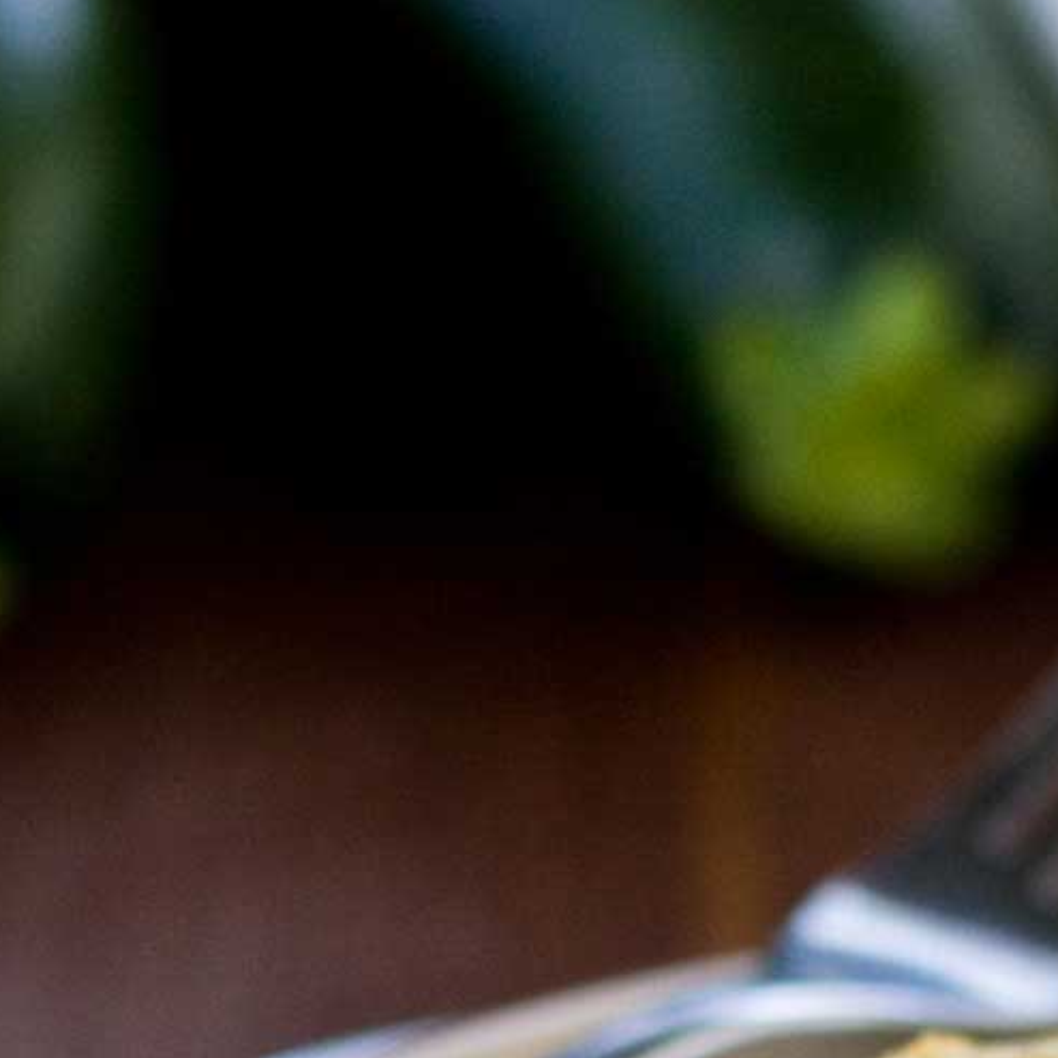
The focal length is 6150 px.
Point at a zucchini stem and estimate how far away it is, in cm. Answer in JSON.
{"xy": [874, 416], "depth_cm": 57.9}
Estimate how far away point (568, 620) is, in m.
0.586
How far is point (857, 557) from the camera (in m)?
0.588
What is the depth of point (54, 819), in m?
0.540
